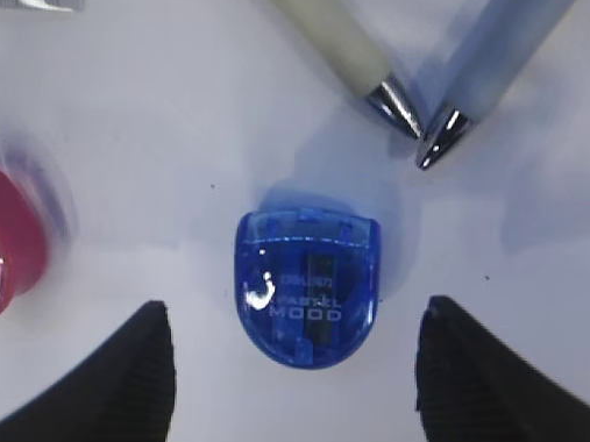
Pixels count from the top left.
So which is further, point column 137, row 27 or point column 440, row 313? Point column 137, row 27
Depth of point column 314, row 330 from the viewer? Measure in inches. 6 inches
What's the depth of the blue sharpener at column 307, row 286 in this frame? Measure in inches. 6 inches
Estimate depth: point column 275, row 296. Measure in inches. 6 inches
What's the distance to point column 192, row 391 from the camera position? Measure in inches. 7 inches
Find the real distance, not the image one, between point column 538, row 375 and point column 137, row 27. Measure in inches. 5 inches
